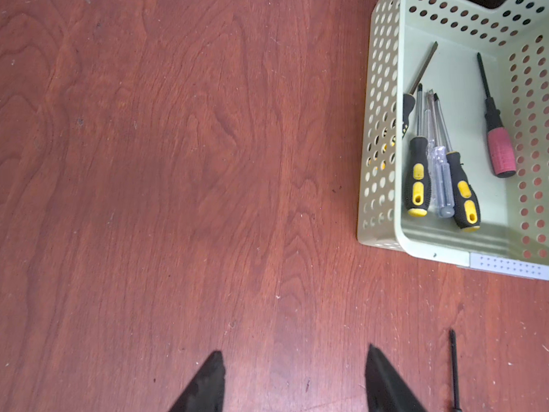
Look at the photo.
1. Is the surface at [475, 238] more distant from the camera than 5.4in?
yes
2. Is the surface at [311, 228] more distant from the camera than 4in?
yes
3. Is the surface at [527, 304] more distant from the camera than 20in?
no
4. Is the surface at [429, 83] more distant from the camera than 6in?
yes
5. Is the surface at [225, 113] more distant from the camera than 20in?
no
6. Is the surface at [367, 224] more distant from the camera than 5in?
yes
